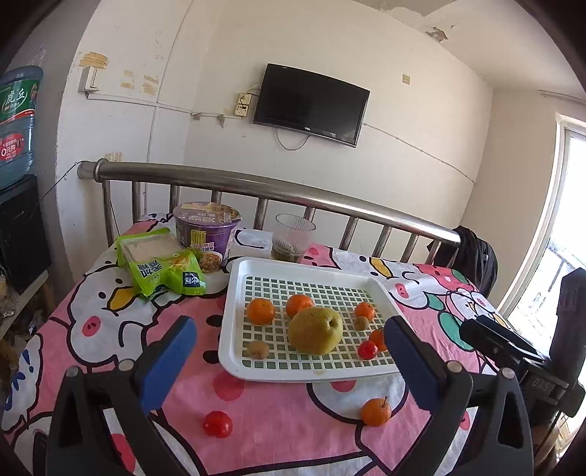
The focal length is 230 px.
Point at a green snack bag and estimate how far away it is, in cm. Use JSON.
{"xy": [155, 258], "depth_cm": 31.5}
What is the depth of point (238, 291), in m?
0.355
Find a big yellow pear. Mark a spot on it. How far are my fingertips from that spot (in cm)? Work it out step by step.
Where the fingertips would meet: pixel (289, 311), depth: about 13.1 cm
Big yellow pear: pixel (316, 328), depth: about 25.8 cm
Forward = object depth - fingertip depth = 25.8 - 13.1 = 12.7 cm
Right of the fingertips: about 3.2 cm
Down from the fingertips: about 5.6 cm
Distance = sqrt(forward^2 + right^2 + down^2) = sqrt(12.7^2 + 3.2^2 + 5.6^2) = 14.2 cm
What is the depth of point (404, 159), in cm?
156.4
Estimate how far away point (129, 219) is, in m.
0.960
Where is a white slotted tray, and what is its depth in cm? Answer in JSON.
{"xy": [336, 290], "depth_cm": 44.9}
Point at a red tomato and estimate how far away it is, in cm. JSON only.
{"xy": [216, 422], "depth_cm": 16.4}
